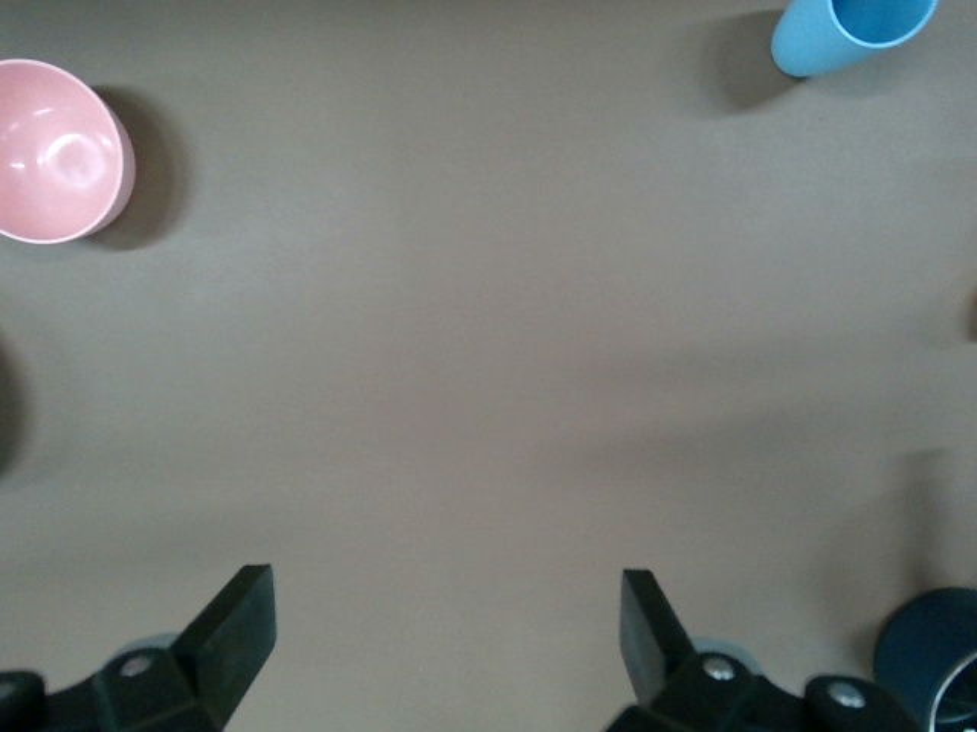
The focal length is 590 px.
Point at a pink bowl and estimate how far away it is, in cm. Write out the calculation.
Location: (66, 148)
Opposite edges: (67, 73), (67, 240)
Span in pixels = 240 - 73 = 167 px
Actual span ~ 12.6 cm
Distance from the camera = focal length * actual span / span in pixels = 590 * 12.6 / 167 = 44.5 cm
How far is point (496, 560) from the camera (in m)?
0.567
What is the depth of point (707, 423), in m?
0.548
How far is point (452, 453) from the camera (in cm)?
54.7
